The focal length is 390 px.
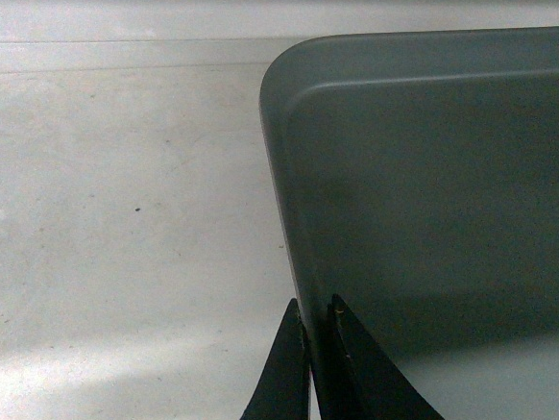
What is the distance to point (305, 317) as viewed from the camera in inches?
3.57

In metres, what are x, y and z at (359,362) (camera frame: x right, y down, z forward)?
(0.015, 0.029, 0.073)

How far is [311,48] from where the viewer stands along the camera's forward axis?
0.147 m

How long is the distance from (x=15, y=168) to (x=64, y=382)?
13.8 centimetres

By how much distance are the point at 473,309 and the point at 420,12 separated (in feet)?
0.950

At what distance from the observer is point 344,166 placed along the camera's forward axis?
13.3 cm

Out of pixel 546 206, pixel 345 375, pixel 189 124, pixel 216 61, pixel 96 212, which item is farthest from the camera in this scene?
pixel 216 61

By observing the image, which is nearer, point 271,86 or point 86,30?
point 271,86

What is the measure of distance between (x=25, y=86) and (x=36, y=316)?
179 millimetres

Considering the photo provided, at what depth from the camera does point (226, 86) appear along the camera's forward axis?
0.296 metres

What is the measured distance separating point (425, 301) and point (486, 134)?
0.257 feet

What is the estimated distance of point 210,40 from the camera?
29.6 cm

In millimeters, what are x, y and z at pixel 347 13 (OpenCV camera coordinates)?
(52, -152, 306)

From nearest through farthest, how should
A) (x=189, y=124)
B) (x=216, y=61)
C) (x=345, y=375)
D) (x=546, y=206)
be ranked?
(x=345, y=375)
(x=546, y=206)
(x=189, y=124)
(x=216, y=61)

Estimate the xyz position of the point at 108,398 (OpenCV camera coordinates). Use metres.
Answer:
(-0.075, 0.082, 0.164)

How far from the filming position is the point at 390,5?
0.308 m

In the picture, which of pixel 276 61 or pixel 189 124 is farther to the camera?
pixel 189 124

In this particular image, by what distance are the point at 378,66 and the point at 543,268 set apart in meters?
0.093

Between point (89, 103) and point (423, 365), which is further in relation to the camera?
point (89, 103)

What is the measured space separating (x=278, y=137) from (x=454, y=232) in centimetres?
6.6

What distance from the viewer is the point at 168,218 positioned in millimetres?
221

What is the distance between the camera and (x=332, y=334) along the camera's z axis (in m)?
0.085

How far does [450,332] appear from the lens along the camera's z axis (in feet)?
0.333
